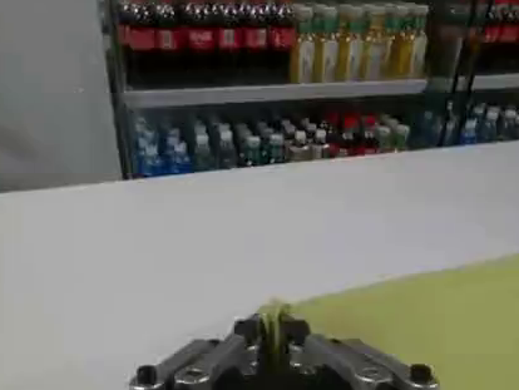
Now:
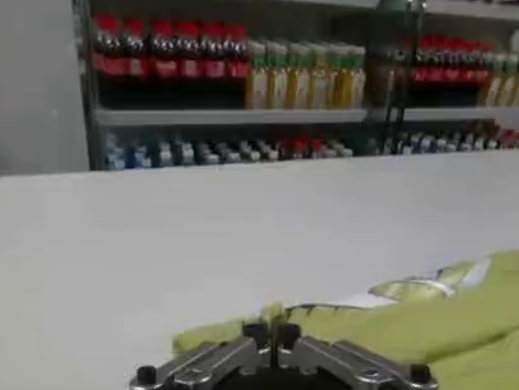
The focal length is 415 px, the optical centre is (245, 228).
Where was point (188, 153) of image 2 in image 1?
[226, 135]
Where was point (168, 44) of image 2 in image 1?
[203, 11]
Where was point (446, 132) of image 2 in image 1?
[517, 101]
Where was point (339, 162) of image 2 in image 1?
[443, 153]
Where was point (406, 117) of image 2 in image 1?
[475, 85]
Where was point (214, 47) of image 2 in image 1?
[255, 12]
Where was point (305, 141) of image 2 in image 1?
[355, 118]
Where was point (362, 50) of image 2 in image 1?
[425, 9]
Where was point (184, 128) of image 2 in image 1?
[222, 106]
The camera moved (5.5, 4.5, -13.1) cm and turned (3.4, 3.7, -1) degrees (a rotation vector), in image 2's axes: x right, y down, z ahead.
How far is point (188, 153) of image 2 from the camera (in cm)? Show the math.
In image 1: (226, 135)
Lens distortion: small
Corrected for the turn = (226, 135) rotated by (-3.4, -3.7, 1) degrees = (201, 160)
Shift in x = 201 - 188 = 13 px
Pixels from centre = 201 - 245 = -44 px
Depth = (focal length · move right - pixels from centre · move ahead) / shift = (415 · 5.5 - (-44) · (-13.1)) / 13 = (2282.5 - 576.4) / 13 = 1706.1 / 13 = 131.2 cm
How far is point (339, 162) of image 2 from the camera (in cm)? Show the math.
In image 1: (443, 153)
Lens distortion: small
Corrected for the turn = (443, 153) rotated by (-3.4, -3.7, 1) degrees = (411, 183)
Shift in x = 411 - 339 = 72 px
Pixels from centre = 411 - 245 = 166 px
Depth = (focal length · move right - pixels from centre · move ahead) / shift = (415 · 5.5 - 166 · (-13.1)) / 72 = (2282.5 - (-2174.6)) / 72 = 4457.1 / 72 = 61.9 cm
